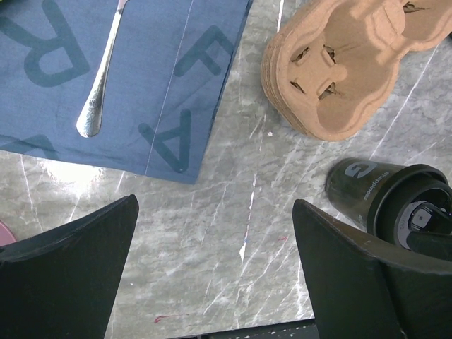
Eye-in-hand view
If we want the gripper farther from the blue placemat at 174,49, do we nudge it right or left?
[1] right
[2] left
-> 1
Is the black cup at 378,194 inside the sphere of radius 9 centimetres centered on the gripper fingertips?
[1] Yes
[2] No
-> 2
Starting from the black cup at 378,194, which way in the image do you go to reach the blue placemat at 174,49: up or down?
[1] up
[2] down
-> 1
